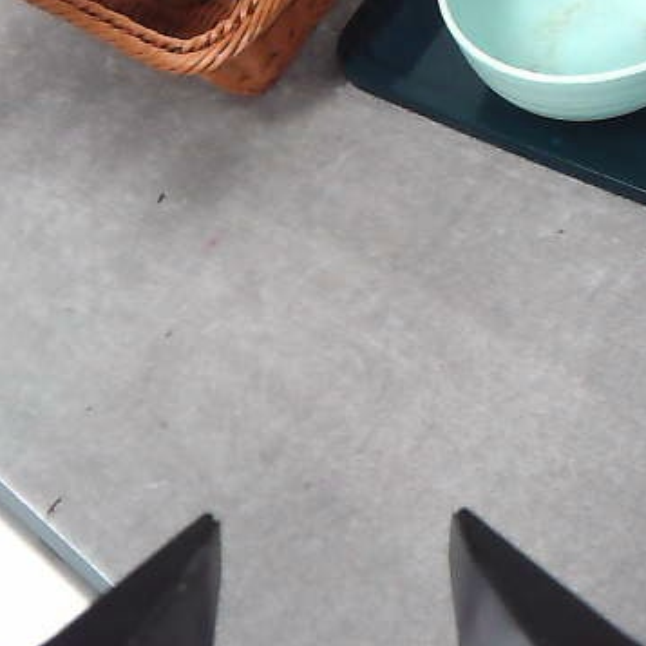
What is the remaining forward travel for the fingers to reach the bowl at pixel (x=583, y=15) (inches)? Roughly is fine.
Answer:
About 11 in.
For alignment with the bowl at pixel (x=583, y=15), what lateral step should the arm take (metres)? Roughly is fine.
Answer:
That's 0.11 m right.
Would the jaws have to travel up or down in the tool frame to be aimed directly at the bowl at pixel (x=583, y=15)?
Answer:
It's up.
